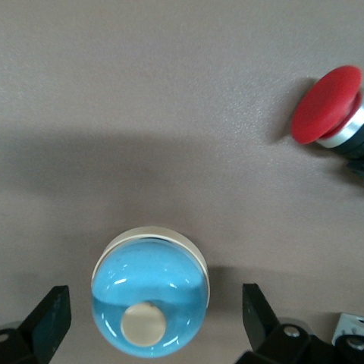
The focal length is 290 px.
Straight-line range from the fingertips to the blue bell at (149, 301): 33 millimetres.
